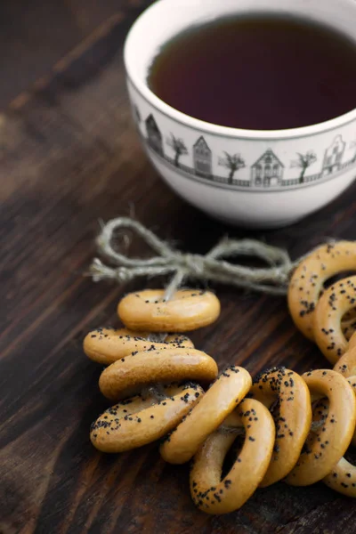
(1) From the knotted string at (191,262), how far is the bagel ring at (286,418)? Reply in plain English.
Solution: It's about 10.6 centimeters.
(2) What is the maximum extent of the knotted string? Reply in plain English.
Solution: Looks like 8.8 centimeters.
